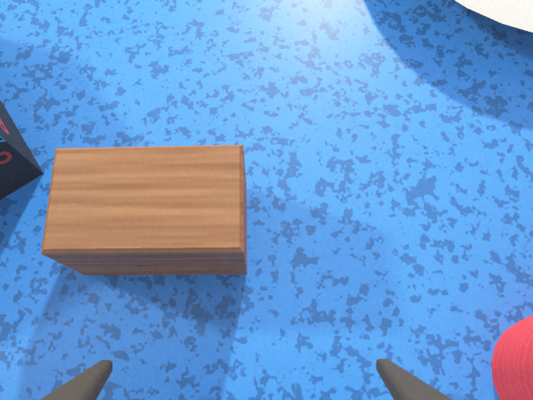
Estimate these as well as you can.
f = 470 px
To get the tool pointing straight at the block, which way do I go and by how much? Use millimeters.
29 mm left, 49 mm up
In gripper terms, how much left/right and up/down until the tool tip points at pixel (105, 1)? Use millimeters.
66 mm left, 137 mm up
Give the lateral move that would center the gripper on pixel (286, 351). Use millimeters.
15 mm right
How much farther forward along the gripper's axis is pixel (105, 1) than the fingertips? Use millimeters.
89 mm
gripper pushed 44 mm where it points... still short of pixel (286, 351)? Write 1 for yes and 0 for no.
0
